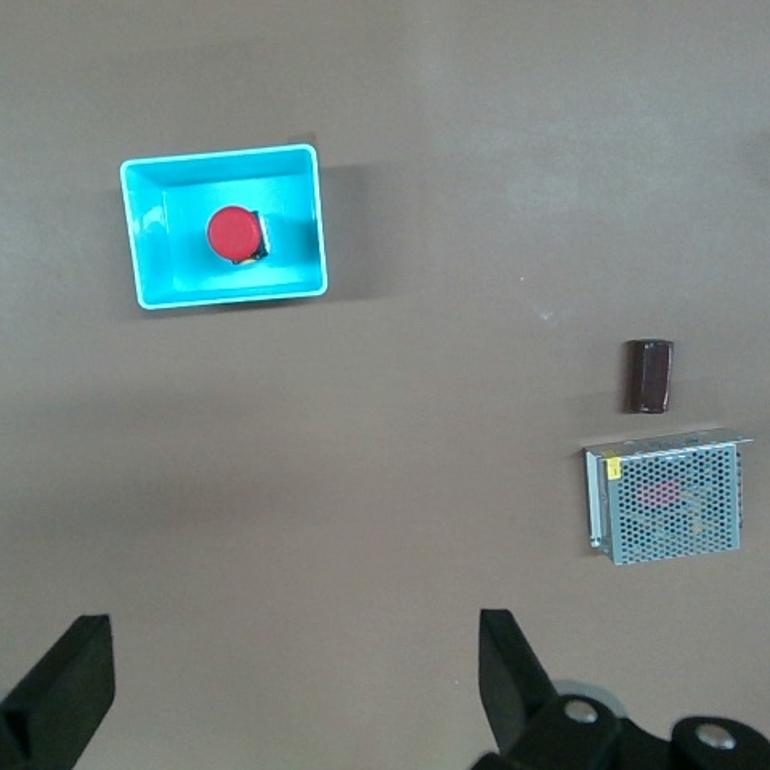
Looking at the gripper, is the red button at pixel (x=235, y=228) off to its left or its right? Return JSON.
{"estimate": "left"}
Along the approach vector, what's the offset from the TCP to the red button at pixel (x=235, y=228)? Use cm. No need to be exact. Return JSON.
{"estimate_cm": 30}
